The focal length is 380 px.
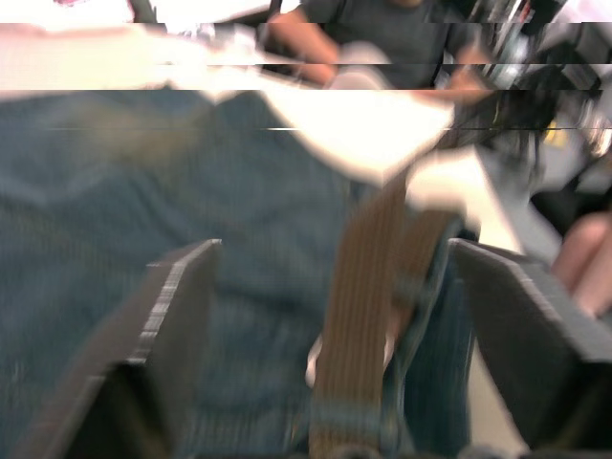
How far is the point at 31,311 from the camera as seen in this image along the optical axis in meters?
0.215

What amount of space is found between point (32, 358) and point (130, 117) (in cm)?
28.3

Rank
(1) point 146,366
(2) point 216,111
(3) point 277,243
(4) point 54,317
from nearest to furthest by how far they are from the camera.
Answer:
(1) point 146,366
(4) point 54,317
(3) point 277,243
(2) point 216,111

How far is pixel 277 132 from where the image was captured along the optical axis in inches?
17.64

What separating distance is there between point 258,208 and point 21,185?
0.187m

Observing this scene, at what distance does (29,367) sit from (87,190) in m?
0.144

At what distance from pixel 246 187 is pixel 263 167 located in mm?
41

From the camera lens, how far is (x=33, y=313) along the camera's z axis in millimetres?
214

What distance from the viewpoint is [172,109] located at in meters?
0.433

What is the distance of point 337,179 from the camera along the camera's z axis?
1.363 ft

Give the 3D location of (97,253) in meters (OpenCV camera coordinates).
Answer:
(-0.143, 0.019, 0.255)

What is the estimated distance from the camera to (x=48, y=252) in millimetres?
243

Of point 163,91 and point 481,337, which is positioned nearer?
point 481,337

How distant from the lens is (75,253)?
249 millimetres

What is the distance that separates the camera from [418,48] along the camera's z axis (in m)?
0.954

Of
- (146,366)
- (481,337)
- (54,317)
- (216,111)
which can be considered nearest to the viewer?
(146,366)

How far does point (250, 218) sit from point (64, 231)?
0.458 feet

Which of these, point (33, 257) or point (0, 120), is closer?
point (33, 257)

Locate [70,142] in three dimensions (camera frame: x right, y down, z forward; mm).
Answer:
(-220, -78, 348)

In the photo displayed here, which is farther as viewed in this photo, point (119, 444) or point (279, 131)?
point (279, 131)

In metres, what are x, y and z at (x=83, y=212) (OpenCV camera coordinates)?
(-0.163, -0.010, 0.273)

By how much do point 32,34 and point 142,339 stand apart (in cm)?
61.0

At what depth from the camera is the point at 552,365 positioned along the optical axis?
2.52 inches
